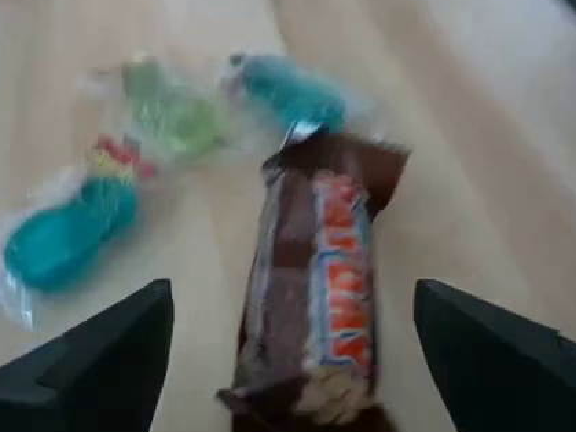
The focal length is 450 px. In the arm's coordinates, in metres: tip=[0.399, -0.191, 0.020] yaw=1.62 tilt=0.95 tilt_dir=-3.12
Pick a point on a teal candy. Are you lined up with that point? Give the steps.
Teal candy: pixel (51, 249)
Spot straight below the gripper: (296, 299)
Gap right in the image ≈ -0.069 m
Gap up in the image ≈ 0.019 m
Image right, in the arm's axes = (cos(yaw), sin(yaw)) = (cos(1.62), sin(1.62)) = (-0.049, 0.999)
Image up, in the arm's axes = (-sin(yaw), cos(yaw)) = (-0.999, -0.049)
Move = gap right × image right + gap up × image up = -0.069 × (-0.049, 0.999) + 0.019 × (-0.999, -0.049) = (-0.016, -0.070) m
New position = tip + move = (0.399, -0.191) + (-0.016, -0.070) = (0.383, -0.261) m
Length of the move = √((-0.016)² + (-0.070)²) = 0.072 m
Lined up (within 0.02 m)? 0.072 ≥ 0.02, so no
